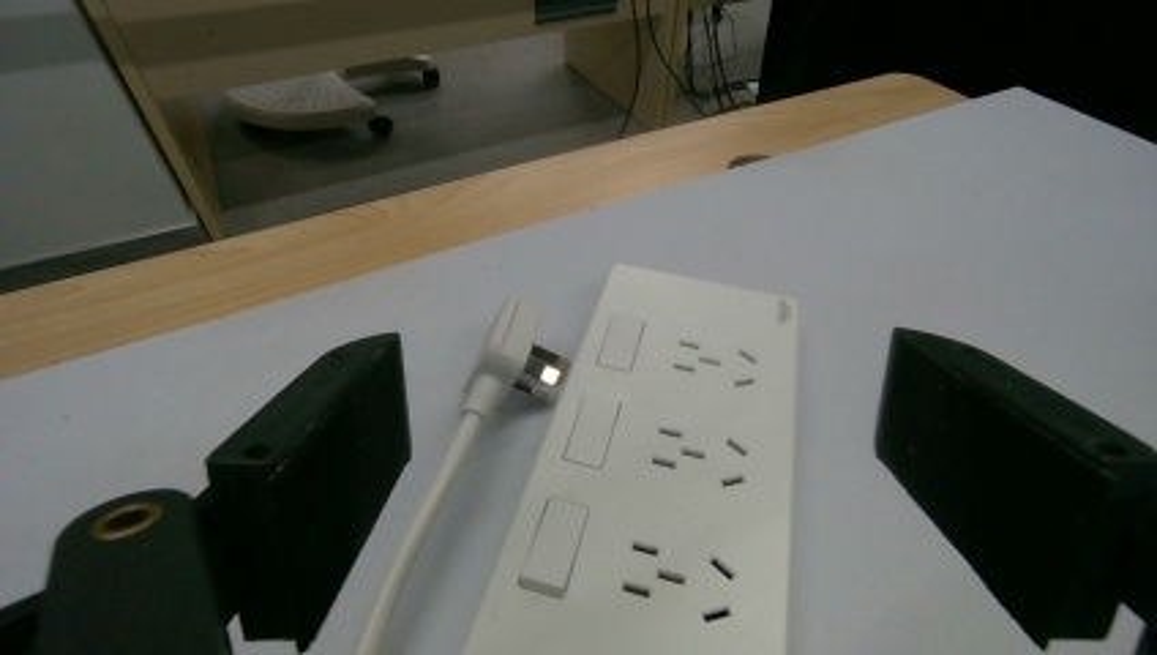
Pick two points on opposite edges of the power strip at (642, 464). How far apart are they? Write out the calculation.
Real size ≈ 8.6 cm
Opposite edges: (538, 460), (791, 471)
Apparent size = √((791 - 538)² + (471 - 460)²) = 253 px
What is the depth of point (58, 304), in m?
0.311
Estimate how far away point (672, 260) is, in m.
0.314
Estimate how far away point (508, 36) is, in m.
1.263
